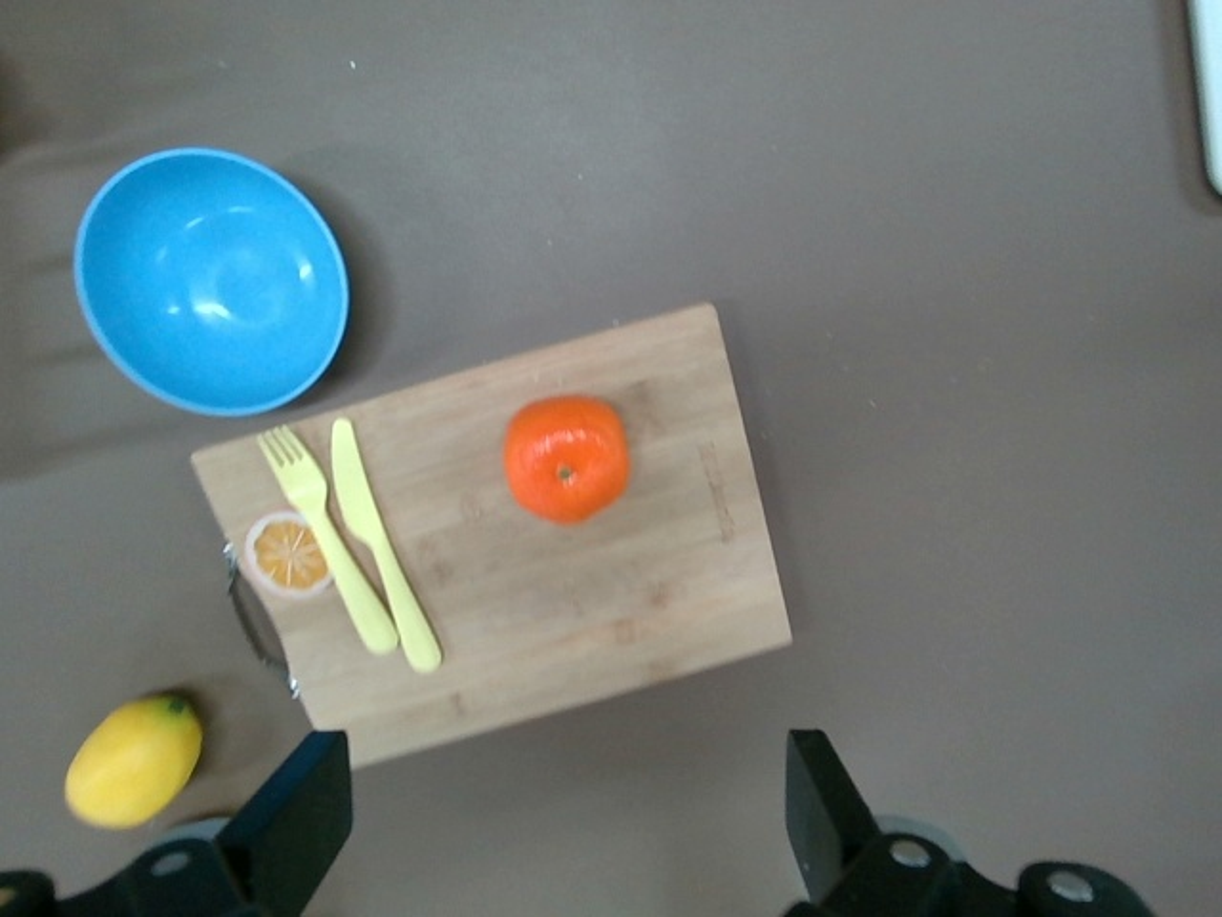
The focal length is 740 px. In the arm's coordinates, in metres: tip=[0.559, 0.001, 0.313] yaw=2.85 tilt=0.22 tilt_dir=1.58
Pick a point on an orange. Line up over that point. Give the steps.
Orange: at (566, 444)
Going straight down, the gripper lands at: (567, 449)
Error right in the picture ≈ -0.001 m
Error up in the picture ≈ 0.002 m
Picture right, in the arm's axes = (cos(yaw), sin(yaw)) = (cos(2.85), sin(2.85)) = (-0.958, 0.287)
Picture up, in the arm's axes = (-sin(yaw), cos(yaw)) = (-0.287, -0.958)
Move = error right × picture right + error up × picture up = -0.001 × (-0.958, 0.287) + 0.002 × (-0.287, -0.958) = (0.000, -0.002) m
Target = tip + move = (0.559, 0.001) + (0.000, -0.002) = (0.559, -0.001) m
Length of the move = √(0.000² + (-0.002)²) = 0.002 m
Lined up before moving (within 0.02 m)? 0.002 < 0.02, so yes
